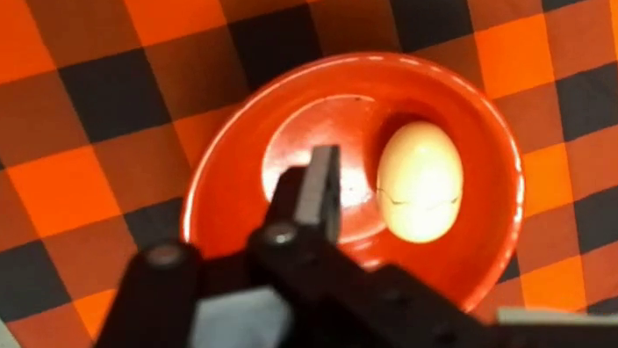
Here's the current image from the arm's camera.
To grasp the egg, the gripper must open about 4 cm.
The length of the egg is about 6 cm.
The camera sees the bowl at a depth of 34 cm.
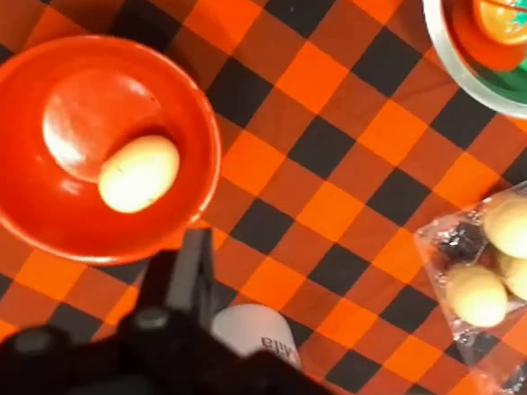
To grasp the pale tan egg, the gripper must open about 4 cm.
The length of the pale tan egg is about 6 cm.
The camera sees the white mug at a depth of 54 cm.
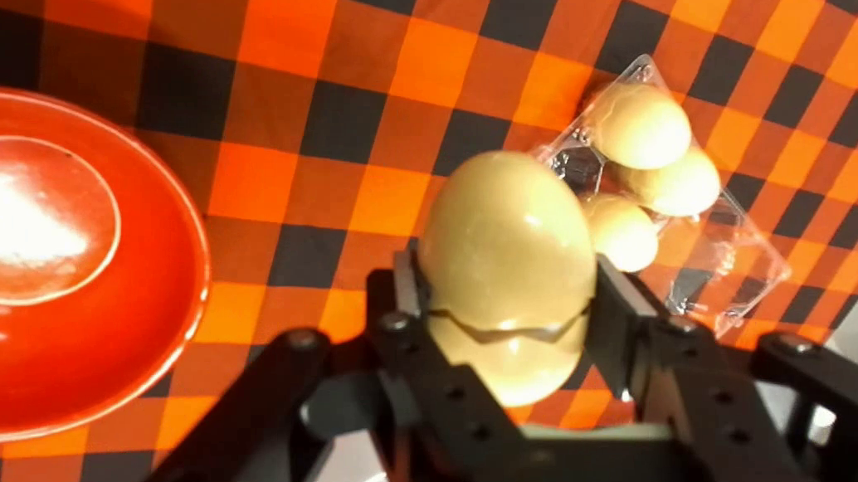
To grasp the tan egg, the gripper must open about 4 cm.
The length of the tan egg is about 7 cm.
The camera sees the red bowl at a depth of 29 cm.
